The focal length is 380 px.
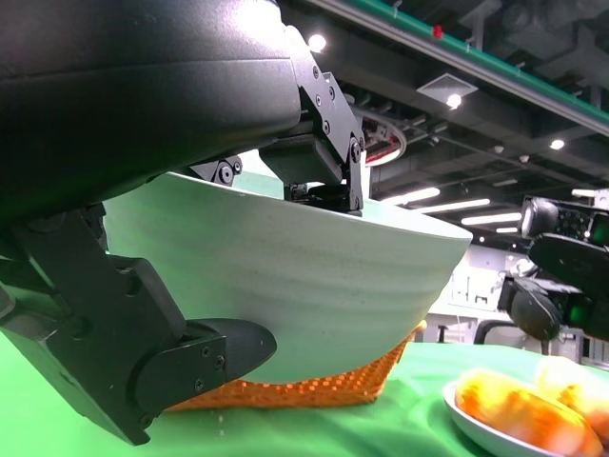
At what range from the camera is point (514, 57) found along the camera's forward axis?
9.761ft

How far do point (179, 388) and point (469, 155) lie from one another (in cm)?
495.2

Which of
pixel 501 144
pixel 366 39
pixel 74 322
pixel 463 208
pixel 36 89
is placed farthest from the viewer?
pixel 463 208

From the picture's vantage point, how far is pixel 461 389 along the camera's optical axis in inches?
12.67

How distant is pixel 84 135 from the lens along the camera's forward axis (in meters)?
0.067

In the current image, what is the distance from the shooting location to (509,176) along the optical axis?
5024mm

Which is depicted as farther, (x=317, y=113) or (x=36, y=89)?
(x=317, y=113)

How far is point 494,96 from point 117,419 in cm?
422.7

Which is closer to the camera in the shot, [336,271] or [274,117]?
[274,117]

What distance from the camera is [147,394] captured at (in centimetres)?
9.8

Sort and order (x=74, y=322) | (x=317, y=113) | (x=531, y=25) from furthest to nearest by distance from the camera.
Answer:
(x=531, y=25) → (x=317, y=113) → (x=74, y=322)

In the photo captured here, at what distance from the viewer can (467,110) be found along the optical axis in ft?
11.787

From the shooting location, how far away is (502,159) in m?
4.448

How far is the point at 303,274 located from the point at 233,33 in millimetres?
81

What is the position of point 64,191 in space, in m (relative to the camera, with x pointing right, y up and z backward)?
(-0.046, 0.007, -0.069)

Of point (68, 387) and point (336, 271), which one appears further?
point (336, 271)

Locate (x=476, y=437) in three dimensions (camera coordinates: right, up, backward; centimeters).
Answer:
(12.6, -15.9, -28.2)

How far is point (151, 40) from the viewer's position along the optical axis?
0.243 ft

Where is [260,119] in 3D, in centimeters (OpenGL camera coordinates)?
(-1.3, 2.8, -9.6)

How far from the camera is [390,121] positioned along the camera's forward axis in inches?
166.91

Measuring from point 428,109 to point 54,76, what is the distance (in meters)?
3.959

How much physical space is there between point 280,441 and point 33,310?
0.764 feet

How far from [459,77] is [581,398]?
10.682ft
